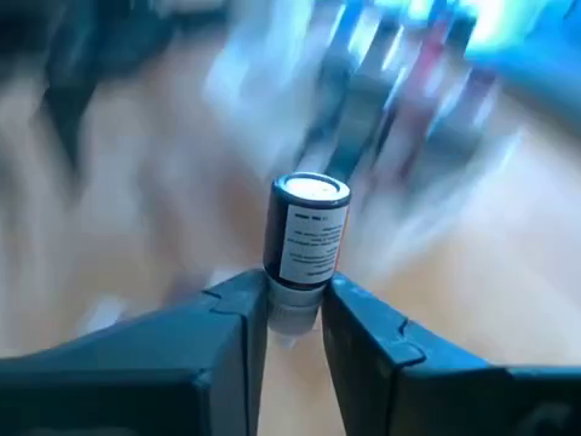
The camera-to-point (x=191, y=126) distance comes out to 36.0 centimeters.
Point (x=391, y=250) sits 28.5 centimeters from the camera.
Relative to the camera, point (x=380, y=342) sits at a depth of 6.7 centimeters.
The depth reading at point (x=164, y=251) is 27.3 centimeters.
